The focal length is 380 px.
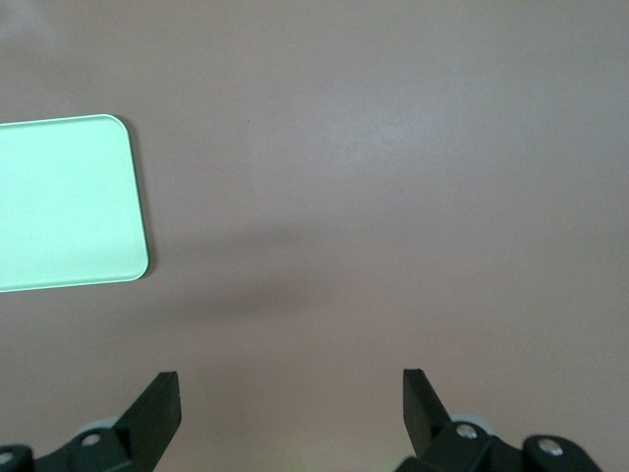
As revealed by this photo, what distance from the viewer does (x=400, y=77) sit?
0.574m

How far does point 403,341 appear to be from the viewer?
639mm

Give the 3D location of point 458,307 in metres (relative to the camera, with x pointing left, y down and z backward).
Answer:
(-0.234, 0.116, -0.628)

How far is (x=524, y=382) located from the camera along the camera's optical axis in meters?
0.647

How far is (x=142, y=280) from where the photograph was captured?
2.063 feet

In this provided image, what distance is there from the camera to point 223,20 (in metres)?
0.565

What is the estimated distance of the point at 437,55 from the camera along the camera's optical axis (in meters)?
0.568

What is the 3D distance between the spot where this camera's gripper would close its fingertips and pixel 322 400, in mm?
542

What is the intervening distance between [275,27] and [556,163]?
0.481 metres

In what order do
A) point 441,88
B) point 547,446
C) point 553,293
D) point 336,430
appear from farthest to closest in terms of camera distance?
1. point 336,430
2. point 553,293
3. point 441,88
4. point 547,446

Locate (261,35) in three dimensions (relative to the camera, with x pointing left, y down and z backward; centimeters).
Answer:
(8.3, -30.3, -56.8)

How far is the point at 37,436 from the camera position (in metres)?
0.675

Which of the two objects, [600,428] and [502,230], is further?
[600,428]

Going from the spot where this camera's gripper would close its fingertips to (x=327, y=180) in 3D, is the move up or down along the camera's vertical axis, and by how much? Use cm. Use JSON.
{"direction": "up", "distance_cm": 15.0}

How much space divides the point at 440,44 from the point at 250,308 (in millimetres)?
508

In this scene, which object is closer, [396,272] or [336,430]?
[396,272]

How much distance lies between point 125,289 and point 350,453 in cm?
48.5

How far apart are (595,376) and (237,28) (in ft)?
2.673

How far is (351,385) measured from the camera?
653 mm

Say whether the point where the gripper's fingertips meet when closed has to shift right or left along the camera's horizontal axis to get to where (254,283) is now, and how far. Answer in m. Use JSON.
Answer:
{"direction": "left", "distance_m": 0.093}

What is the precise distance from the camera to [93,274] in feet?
2.048

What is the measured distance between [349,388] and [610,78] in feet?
2.097

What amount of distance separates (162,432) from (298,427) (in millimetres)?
597

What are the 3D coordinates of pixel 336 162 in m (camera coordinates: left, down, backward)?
(-0.031, -0.117, -0.595)

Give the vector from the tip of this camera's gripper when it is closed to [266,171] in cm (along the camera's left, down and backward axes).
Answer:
(6.8, -16.3, -43.5)

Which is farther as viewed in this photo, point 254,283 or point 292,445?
point 292,445

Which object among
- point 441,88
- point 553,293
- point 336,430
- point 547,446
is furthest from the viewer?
point 336,430
